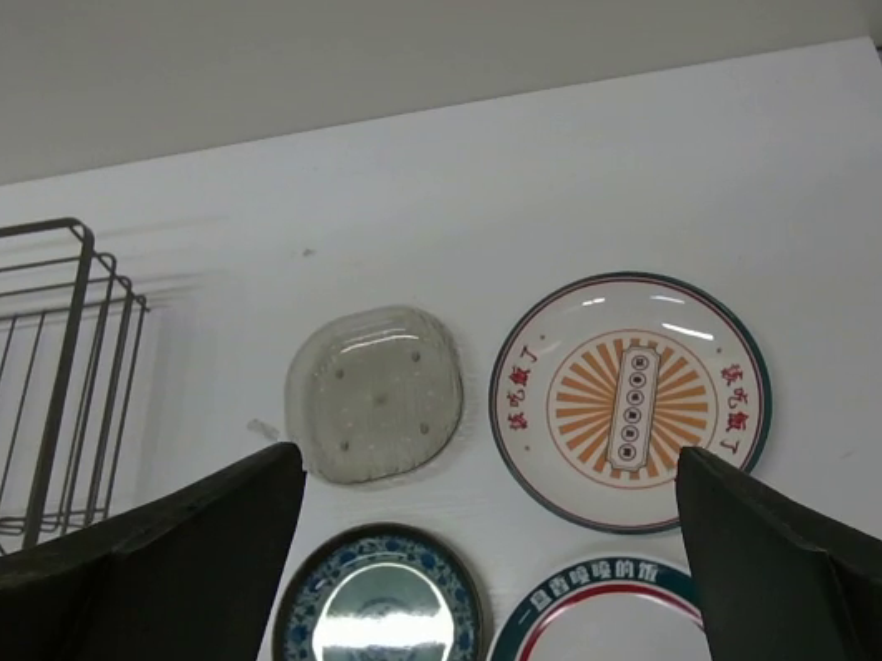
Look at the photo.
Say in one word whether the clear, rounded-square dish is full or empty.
Empty

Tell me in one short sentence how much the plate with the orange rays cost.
I can't tell its price from the photo.

Before I do anything, I need to know how wide the grey plate located at [377, 394] is. [centimetres]
14.8 centimetres

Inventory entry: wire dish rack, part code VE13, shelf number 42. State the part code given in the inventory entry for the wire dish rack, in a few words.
Part code VE13

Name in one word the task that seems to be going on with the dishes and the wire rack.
Racking

Estimate the camera's range to the sunburst plate located at [630, 399]. [centimetres]
48.7 centimetres

